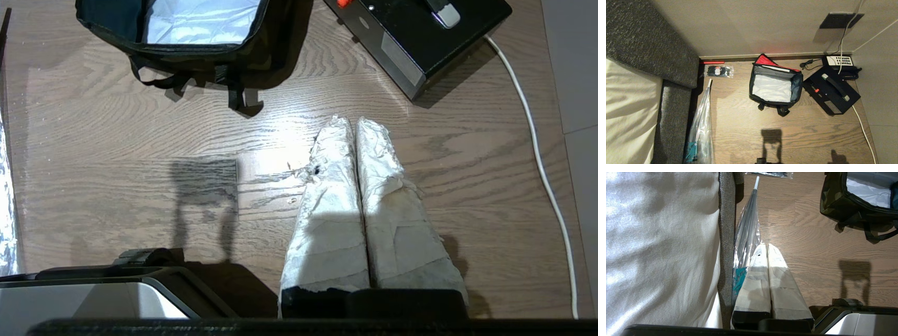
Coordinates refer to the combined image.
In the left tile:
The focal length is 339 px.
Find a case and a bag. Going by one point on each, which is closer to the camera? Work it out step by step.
Case: pixel (391, 16), depth ≈ 50.1 cm
Bag: pixel (259, 58), depth ≈ 56.7 cm
Depths: 50.1 < 56.7
Answer: case
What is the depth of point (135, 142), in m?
0.66
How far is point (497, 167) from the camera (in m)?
0.60
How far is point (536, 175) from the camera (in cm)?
59.6
